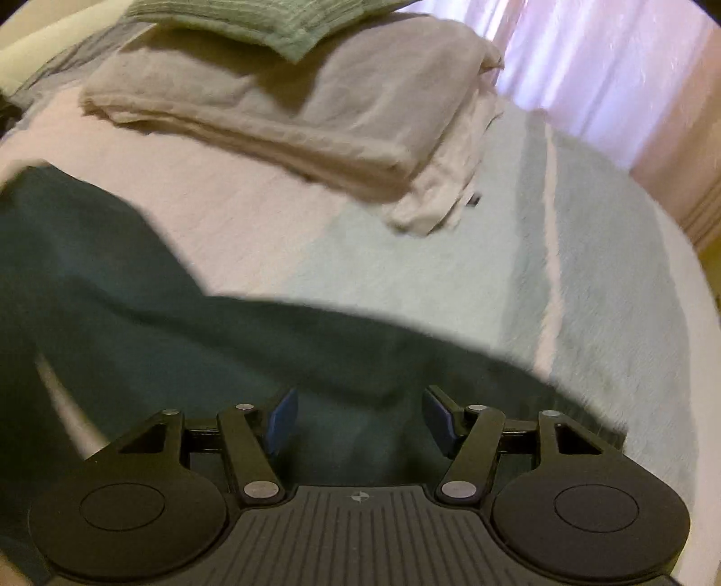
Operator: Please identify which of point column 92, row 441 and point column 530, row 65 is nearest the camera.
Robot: Point column 92, row 441.
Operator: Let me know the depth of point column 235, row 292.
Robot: 27.8 centimeters.
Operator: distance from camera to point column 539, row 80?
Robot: 83.1 centimeters.
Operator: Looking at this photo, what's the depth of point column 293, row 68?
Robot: 32.3 centimeters.
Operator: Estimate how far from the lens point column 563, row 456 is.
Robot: 6.0 centimeters.
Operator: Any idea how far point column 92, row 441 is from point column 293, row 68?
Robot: 43.6 centimeters.
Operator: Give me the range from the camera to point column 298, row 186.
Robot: 36.2 centimeters.
